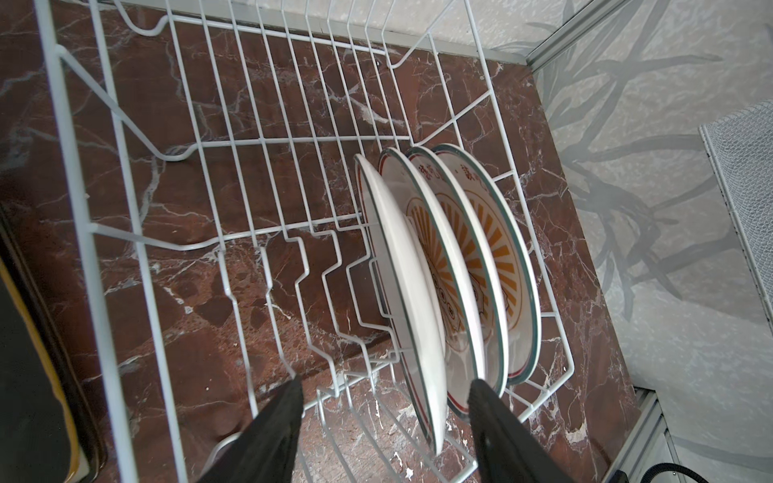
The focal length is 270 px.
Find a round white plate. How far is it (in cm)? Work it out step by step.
Location: (479, 248)
Edge pixels: (430, 150), (505, 362)
Span in the image = √((505 - 430)² + (362 - 150)²) = 225 px
Physical span ≈ 12.7 cm
Distance from the camera = focal length × physical span / span in the image = 270 × 12.7 / 225 = 15.2 cm
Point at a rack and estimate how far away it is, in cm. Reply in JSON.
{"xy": [368, 379], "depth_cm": 28.6}
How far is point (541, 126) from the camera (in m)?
0.558
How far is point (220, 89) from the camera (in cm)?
26.5
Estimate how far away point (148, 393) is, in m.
0.203
